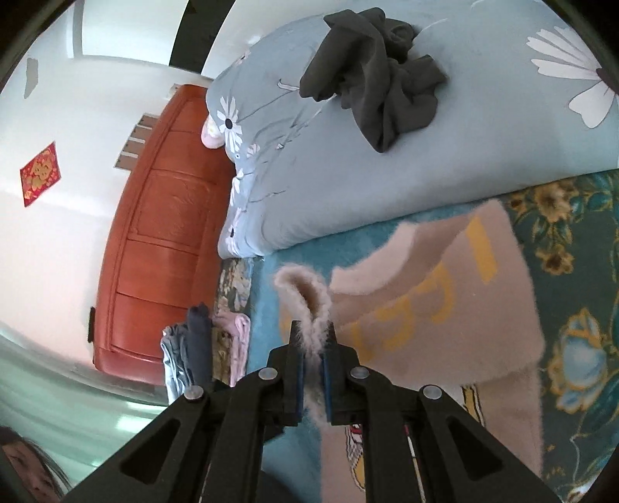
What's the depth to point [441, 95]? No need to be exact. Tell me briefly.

From the lens, point [441, 95] is about 21cm away.

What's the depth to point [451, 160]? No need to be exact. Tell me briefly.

From the lens, point [451, 160] is about 20cm away.

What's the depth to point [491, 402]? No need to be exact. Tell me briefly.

From the lens, point [491, 402] is about 14cm away.

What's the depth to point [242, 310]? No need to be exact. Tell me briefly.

From the lens, point [242, 310] is about 72cm away.

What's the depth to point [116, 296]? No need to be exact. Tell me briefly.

From the lens, point [116, 296] is about 78cm away.

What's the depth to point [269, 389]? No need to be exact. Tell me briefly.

From the lens, point [269, 389] is about 7cm away.

